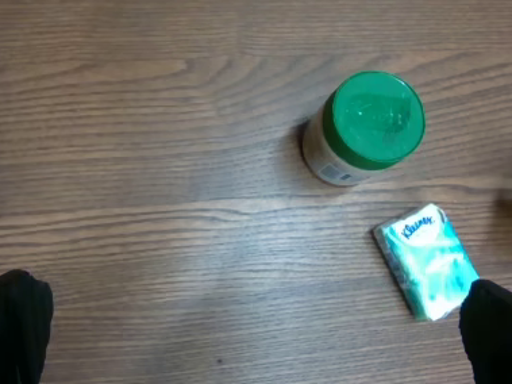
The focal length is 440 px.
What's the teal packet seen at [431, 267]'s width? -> Approx. 5.6 cm.
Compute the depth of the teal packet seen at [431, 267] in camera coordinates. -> Approx. 32.4 cm.
